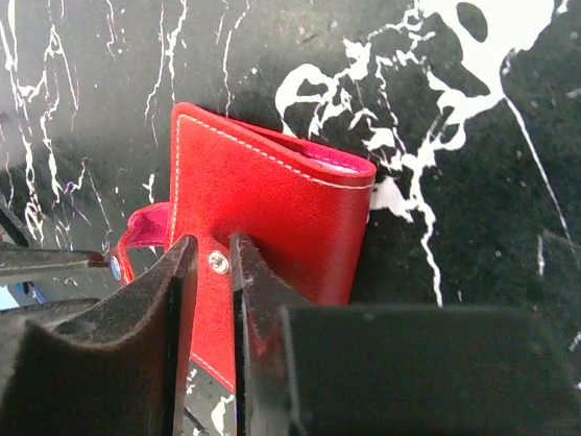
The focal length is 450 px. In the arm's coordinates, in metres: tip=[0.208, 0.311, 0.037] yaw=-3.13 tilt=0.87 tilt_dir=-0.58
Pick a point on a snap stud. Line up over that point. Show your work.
Snap stud: at (217, 261)
Going straight down, the gripper lands at: (217, 240)
Error right in the picture ~ -0.002 m
Error up in the picture ~ -0.009 m
Picture right, in the arm's axes = (cos(yaw), sin(yaw)) = (cos(-3.13), sin(-3.13)) = (-1.000, -0.012)
Picture up, in the arm's axes = (-sin(yaw), cos(yaw)) = (0.012, -1.000)
Move = error right * picture right + error up * picture up = -0.002 * (-1.000, -0.012) + (-0.009) * (0.012, -1.000) = (0.002, 0.009) m
Goal = tip + move = (0.208, 0.311) + (0.002, 0.009) = (0.210, 0.320) m
Length of the move = sqrt(0.002**2 + 0.009**2) = 0.009 m
Lined up before moving (within 0.02 m)? 0.009 < 0.02, so yes
